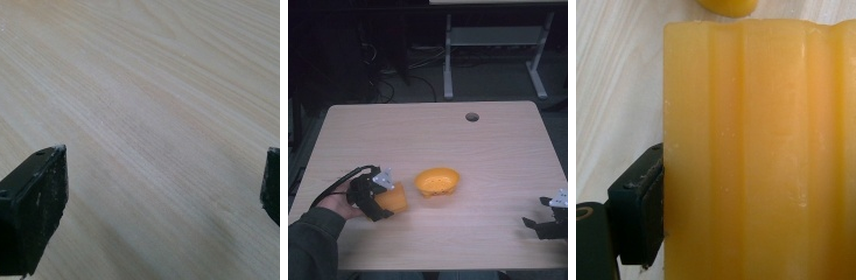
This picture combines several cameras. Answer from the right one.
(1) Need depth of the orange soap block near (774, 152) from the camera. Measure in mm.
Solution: 71 mm
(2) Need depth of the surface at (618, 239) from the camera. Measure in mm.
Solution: 71 mm
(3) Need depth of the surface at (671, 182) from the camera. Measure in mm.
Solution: 79 mm
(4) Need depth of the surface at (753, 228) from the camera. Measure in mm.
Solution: 72 mm
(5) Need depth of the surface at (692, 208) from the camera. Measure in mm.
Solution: 77 mm
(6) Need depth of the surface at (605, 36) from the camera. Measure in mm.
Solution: 183 mm
